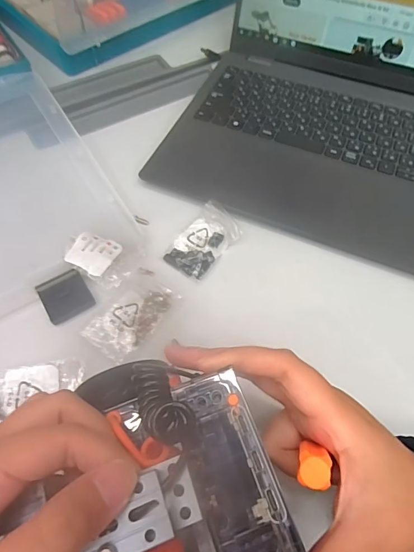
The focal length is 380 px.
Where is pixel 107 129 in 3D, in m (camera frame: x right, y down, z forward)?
(-0.112, -0.165, 0.429)

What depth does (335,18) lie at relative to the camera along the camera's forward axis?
16.83 inches

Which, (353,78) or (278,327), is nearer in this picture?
(278,327)

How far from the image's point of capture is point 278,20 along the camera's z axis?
1.470 feet

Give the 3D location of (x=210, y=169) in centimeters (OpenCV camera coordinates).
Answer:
(0.3, -10.8, 38.8)

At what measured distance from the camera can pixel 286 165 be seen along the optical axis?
15.23 inches

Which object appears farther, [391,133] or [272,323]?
[391,133]

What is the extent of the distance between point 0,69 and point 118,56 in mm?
141

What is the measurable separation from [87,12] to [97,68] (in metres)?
0.073

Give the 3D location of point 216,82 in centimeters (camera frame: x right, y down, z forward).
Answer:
(1.1, -22.7, 44.9)

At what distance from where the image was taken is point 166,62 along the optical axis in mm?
501

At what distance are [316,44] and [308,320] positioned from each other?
340mm

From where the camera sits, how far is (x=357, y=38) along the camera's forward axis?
0.430 meters

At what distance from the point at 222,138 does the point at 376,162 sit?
0.158m

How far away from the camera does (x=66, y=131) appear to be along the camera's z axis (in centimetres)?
40.4

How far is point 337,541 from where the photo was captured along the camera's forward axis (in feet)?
0.546

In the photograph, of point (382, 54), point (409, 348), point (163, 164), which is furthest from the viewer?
point (382, 54)

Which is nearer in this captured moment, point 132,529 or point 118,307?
point 132,529

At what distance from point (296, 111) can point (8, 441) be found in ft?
1.338

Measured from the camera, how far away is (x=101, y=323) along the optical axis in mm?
300

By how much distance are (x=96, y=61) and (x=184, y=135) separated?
180 mm

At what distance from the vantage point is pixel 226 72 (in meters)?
0.458

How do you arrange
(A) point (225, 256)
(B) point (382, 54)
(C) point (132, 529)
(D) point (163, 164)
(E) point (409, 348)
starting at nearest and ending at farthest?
(C) point (132, 529) < (E) point (409, 348) < (A) point (225, 256) < (D) point (163, 164) < (B) point (382, 54)
